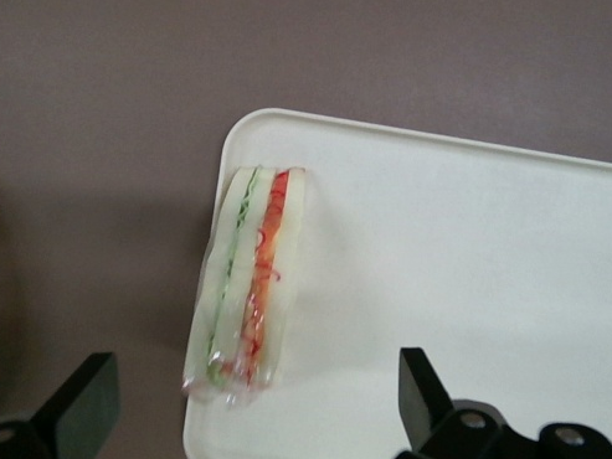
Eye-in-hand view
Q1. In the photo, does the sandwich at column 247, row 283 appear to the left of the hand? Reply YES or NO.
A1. YES

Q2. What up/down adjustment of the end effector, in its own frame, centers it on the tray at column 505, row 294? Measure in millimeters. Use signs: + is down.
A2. 44

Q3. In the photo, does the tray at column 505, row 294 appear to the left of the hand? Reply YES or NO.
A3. NO

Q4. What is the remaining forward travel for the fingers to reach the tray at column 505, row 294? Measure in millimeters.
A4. 171

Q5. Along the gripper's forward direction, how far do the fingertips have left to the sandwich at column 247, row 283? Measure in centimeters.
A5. 11.4

